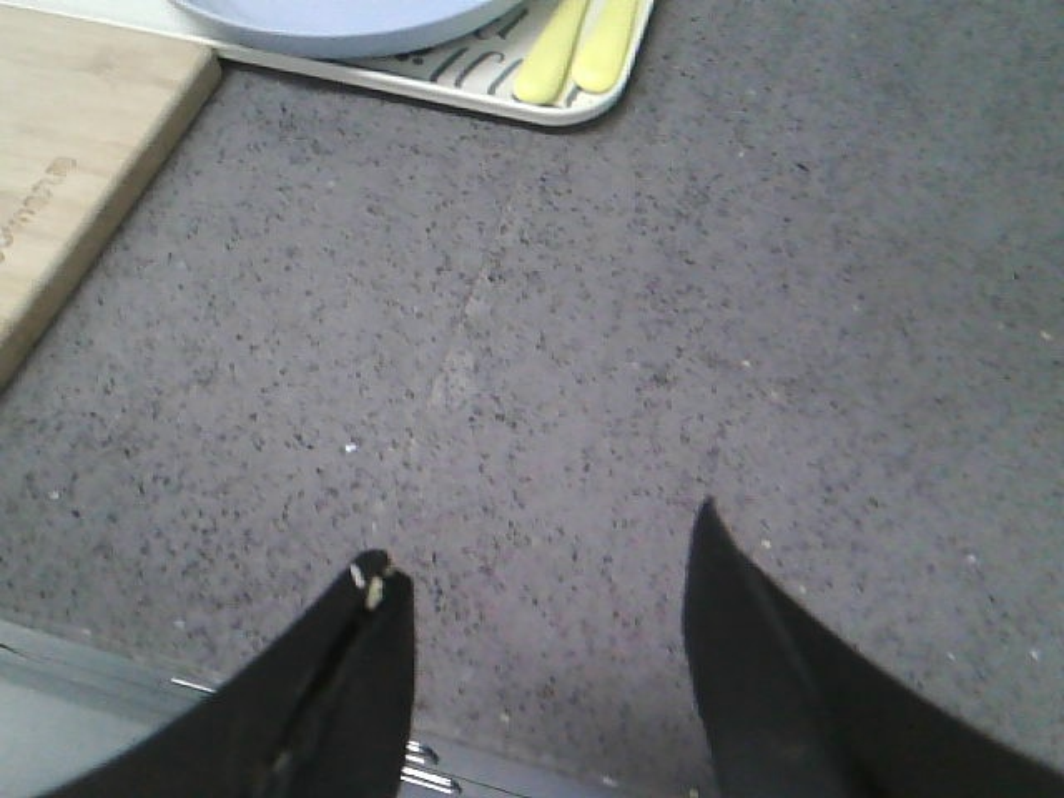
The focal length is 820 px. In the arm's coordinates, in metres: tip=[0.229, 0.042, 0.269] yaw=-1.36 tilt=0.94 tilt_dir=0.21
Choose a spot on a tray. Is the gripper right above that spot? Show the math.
Tray: pixel (501, 92)
Where the gripper would land: (551, 771)
Offset right in the picture ≈ -0.014 m
Offset up in the picture ≈ 0.286 m
Picture right, in the arm's axes = (cos(yaw), sin(yaw)) = (cos(-1.36), sin(-1.36)) = (0.209, -0.978)
Picture up, in the arm's axes = (-sin(yaw), cos(yaw)) = (0.978, 0.209)
Move = offset right × picture right + offset up × picture up = -0.014 × (0.209, -0.978) + 0.286 × (0.978, 0.209) = (0.277, 0.073) m
New position = tip + move = (0.229, 0.042) + (0.277, 0.073) = (0.506, 0.115) m
Length of the move = √(0.277² + 0.073²) = 0.286 m
Lined up (within 0.02 m)? 0.286 ≥ 0.02, so no
